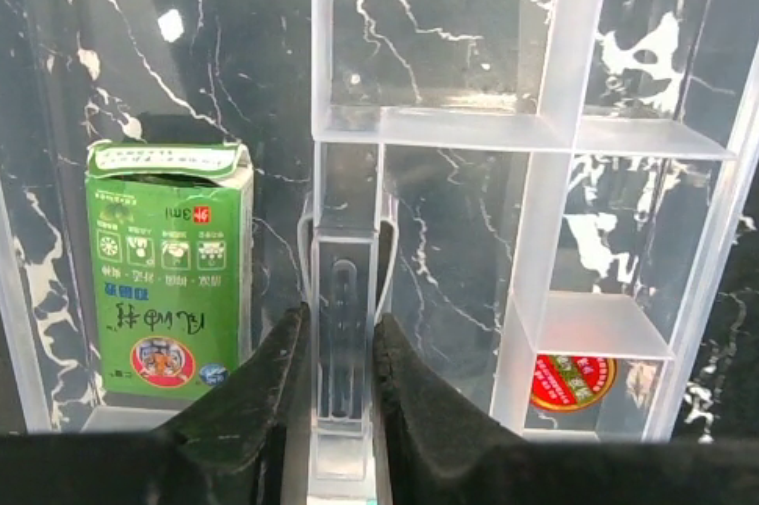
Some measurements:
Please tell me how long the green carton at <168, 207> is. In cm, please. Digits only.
7.5
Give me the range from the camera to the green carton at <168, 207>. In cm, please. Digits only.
16.4
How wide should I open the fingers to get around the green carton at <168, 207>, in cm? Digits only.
4.3
